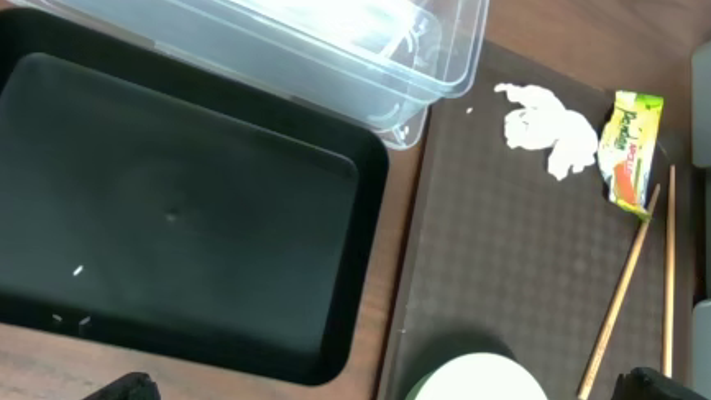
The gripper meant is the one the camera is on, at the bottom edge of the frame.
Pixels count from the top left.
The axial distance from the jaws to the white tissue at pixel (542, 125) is 16.1 in.
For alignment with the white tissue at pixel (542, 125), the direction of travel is right.
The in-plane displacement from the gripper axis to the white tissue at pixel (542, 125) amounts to 5.7 in right and 3.0 in down.
